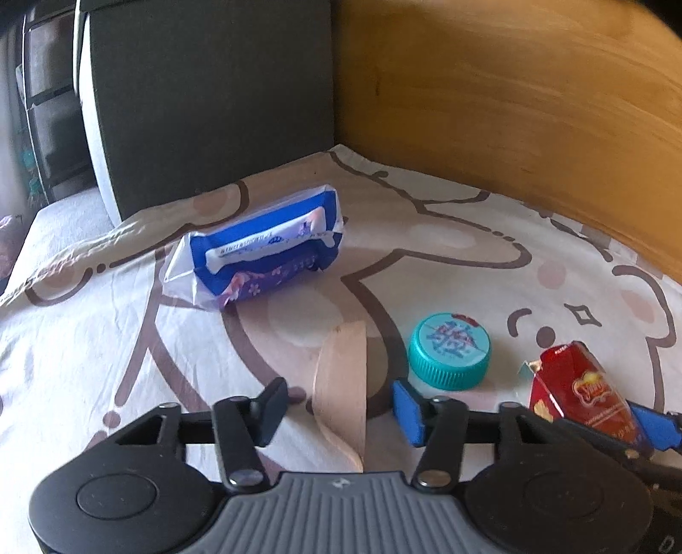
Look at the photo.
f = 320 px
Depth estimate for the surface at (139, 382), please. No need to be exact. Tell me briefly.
The surface at (139, 382) sits 16 cm from the camera.
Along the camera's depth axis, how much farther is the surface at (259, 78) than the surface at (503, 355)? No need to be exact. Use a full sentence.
The distance from the camera to the surface at (259, 78) exceeds that to the surface at (503, 355) by 14 cm.
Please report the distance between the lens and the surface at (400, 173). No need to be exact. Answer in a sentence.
The camera's distance to the surface at (400, 173) comes out to 41 cm.
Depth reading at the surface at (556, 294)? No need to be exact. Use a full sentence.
The surface at (556, 294) has a depth from the camera of 22 cm.
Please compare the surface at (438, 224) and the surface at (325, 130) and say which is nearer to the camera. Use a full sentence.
Of the surface at (438, 224) and the surface at (325, 130), the camera is closer to the surface at (438, 224).
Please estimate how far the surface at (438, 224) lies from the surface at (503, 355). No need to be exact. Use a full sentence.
Taking depth into account, the surface at (438, 224) and the surface at (503, 355) are 18 cm apart.
